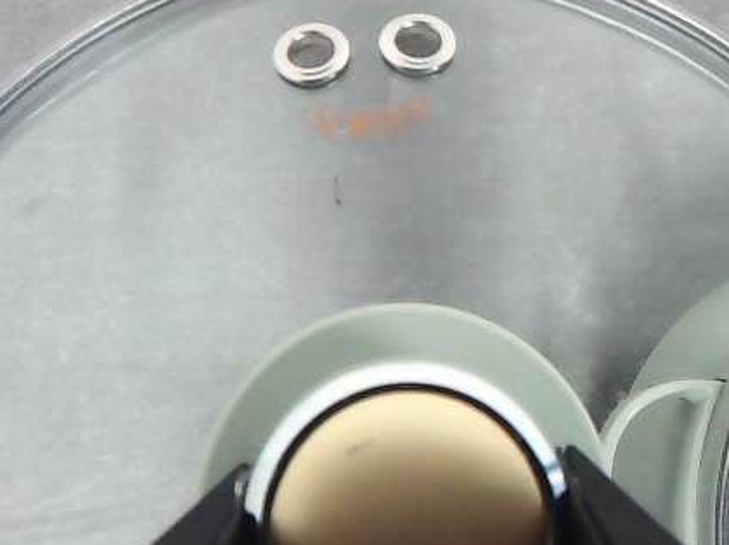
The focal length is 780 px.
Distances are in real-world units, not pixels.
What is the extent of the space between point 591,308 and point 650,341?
0.034m

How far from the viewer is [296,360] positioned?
135 mm

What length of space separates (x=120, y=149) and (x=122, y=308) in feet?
0.271

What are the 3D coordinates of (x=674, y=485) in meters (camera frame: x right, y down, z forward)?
(0.106, 0.073, 0.262)

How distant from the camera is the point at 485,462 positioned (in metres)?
0.107

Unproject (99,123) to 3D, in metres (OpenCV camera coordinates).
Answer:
(-0.136, -0.077, 0.419)

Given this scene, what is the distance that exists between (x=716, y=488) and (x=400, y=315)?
178 millimetres

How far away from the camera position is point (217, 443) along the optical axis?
0.134 meters

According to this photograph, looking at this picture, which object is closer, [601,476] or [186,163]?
[601,476]

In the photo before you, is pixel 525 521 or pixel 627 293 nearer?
pixel 525 521

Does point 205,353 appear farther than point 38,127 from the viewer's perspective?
Yes

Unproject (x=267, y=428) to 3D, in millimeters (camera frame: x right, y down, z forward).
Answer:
(-15, 25, 126)

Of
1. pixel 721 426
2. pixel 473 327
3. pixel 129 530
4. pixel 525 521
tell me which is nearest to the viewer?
pixel 525 521

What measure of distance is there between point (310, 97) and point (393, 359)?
0.279m

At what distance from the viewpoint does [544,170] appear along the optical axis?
0.423 meters

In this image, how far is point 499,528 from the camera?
10.4 centimetres

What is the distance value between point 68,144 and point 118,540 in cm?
20.3

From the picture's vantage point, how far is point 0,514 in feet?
1.268

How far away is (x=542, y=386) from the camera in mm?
136

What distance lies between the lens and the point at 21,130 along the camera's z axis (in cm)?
17.8

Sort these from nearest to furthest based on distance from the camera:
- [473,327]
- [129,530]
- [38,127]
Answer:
[473,327] < [38,127] < [129,530]

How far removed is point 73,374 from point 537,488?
1.158 feet

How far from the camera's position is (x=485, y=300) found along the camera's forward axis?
41.5 cm
